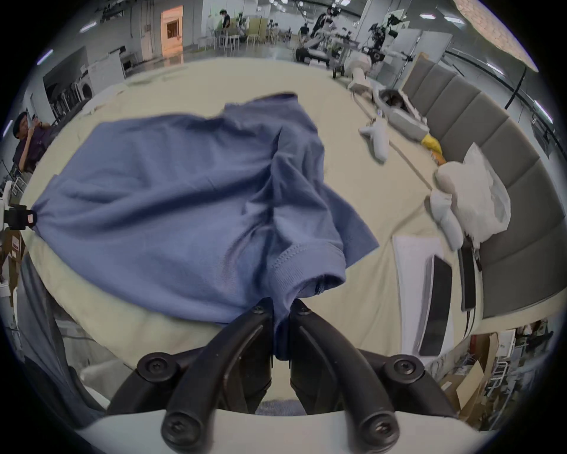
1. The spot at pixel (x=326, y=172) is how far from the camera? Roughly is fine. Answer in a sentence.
That's 233 mm.
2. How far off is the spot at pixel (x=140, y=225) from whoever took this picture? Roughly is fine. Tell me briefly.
Approximately 141 mm.
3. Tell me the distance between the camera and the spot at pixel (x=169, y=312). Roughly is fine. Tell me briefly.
Roughly 113 mm from the viewpoint.
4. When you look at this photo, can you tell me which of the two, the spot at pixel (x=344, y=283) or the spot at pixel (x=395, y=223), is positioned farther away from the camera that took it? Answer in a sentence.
The spot at pixel (x=395, y=223) sits farther back.
